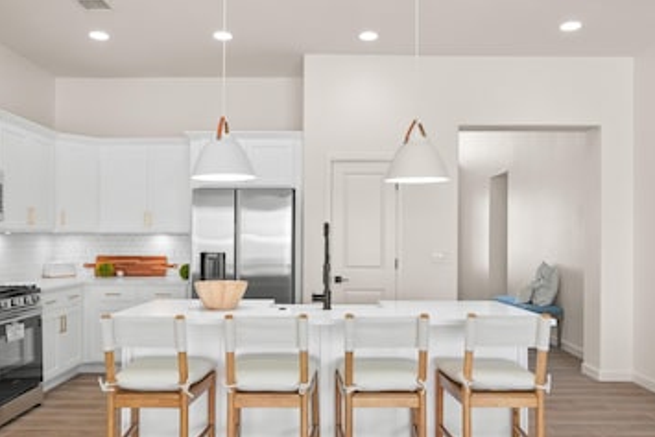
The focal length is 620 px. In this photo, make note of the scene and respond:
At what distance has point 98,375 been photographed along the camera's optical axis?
5.90 m

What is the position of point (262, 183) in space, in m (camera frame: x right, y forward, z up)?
(-0.61, 5.86, 0.33)

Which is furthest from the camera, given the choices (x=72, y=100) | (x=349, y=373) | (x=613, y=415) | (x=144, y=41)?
(x=72, y=100)

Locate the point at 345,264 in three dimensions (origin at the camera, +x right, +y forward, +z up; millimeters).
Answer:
(167, 5657, -428)

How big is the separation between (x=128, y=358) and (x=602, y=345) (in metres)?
4.34

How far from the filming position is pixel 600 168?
19.1 feet

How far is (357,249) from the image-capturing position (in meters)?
5.67

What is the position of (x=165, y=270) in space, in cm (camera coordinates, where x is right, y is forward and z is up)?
(-168, 636, -54)

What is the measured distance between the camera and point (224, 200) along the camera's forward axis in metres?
5.65

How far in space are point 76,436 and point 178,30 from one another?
3.21 metres

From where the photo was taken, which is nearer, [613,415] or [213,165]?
[213,165]

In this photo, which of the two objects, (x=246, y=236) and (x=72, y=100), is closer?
(x=246, y=236)

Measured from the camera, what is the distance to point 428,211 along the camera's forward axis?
18.7 feet

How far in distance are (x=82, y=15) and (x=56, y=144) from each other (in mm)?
1618

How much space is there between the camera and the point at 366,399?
2853 millimetres

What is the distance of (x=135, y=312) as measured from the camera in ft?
11.2

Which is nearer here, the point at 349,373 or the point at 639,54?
the point at 349,373

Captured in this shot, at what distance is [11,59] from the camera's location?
5727 millimetres

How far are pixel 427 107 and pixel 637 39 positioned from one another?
1.82 m

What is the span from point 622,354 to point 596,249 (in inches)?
39.3

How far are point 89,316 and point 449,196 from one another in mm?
3592

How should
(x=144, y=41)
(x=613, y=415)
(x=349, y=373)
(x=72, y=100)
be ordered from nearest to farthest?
(x=349, y=373)
(x=613, y=415)
(x=144, y=41)
(x=72, y=100)

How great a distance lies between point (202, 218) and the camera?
18.6ft
